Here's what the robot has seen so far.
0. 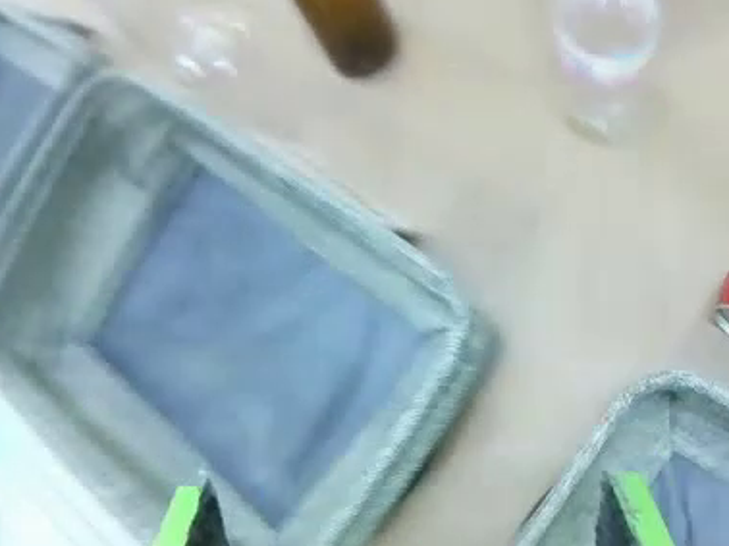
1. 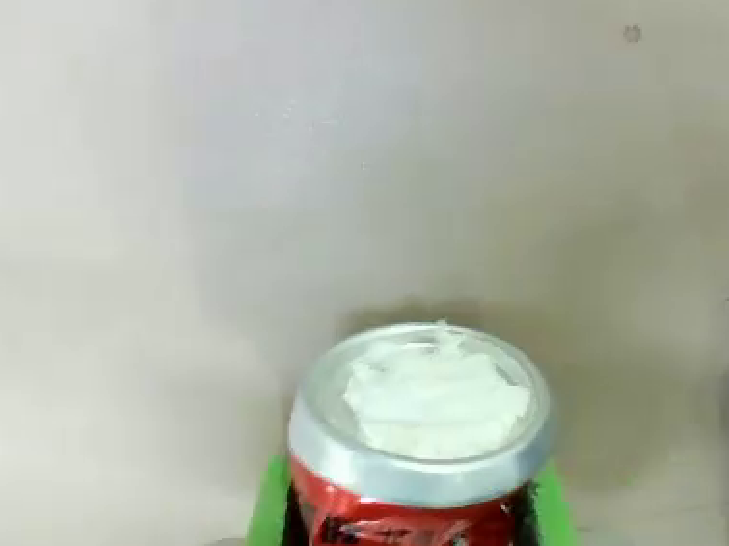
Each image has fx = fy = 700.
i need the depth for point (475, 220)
Depth: 14.1 centimeters.
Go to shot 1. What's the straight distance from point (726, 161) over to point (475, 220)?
Close to 5.5 centimeters.
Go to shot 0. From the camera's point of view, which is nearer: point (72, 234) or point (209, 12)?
Point (72, 234) sits closer.
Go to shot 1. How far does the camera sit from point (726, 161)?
Its depth is about 13.0 centimeters.
